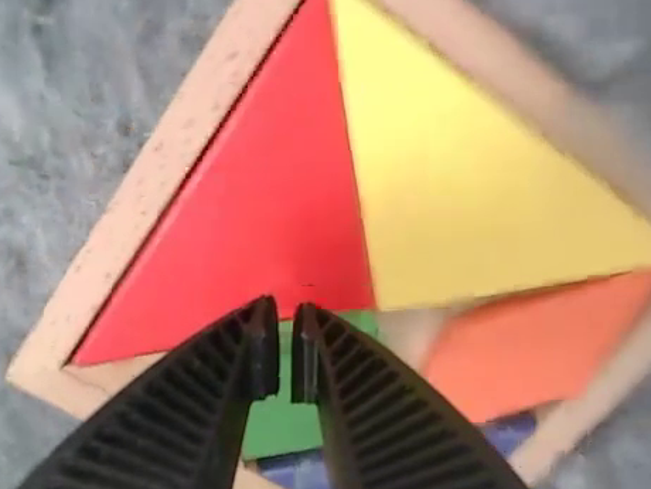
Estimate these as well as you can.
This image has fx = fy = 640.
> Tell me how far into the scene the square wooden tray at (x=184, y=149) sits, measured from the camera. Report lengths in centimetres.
That's 13.3 centimetres.
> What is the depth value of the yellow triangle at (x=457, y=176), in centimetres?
Looks like 13.4 centimetres.
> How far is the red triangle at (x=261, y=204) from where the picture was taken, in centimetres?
Around 13.6 centimetres.
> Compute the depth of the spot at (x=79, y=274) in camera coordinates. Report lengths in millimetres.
Approximately 145 millimetres.
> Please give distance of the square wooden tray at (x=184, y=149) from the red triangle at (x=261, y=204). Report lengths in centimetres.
That's roughly 2.0 centimetres.
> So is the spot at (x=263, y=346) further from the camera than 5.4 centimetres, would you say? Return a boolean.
true
